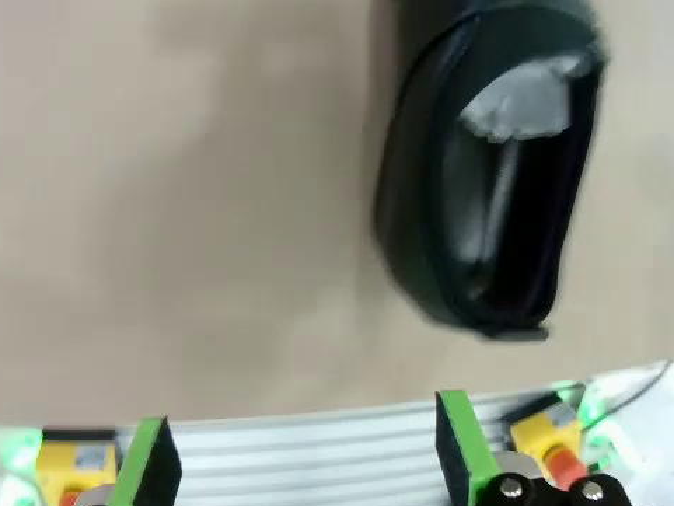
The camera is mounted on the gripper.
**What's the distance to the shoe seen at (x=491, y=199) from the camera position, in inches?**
Approximately 7.3in

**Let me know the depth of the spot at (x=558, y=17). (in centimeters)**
Approximately 14.3cm

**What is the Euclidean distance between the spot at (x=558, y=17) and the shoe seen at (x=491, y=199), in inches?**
Approximately 2.8in

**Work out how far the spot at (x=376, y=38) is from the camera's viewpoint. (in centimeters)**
Approximately 22.1cm

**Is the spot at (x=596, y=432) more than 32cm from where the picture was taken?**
Yes

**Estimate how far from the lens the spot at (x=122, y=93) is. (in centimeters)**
Approximately 20.4cm

